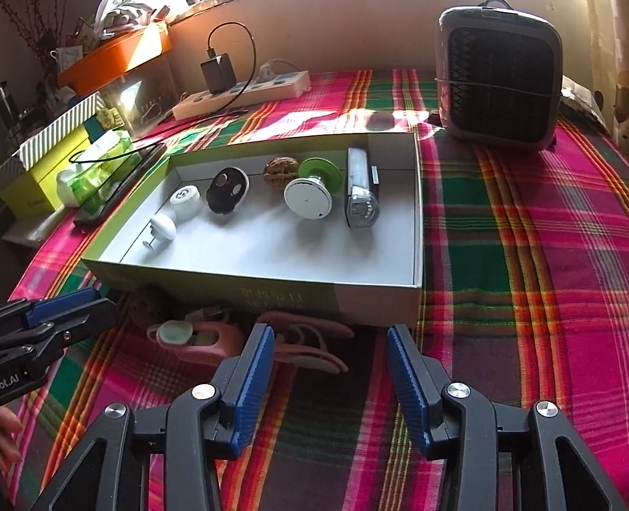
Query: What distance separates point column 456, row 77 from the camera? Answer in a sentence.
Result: The image puts point column 456, row 77 at a depth of 21.0 cm.
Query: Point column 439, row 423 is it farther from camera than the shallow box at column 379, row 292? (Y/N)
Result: N.
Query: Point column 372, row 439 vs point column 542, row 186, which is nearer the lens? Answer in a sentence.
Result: Of point column 372, row 439 and point column 542, row 186, the shallower in depth is point column 372, row 439.
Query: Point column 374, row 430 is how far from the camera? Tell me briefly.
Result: Point column 374, row 430 sits 11.9 cm from the camera.
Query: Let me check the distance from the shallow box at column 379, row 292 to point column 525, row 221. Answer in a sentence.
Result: The distance of the shallow box at column 379, row 292 from point column 525, row 221 is about 13.5 cm.
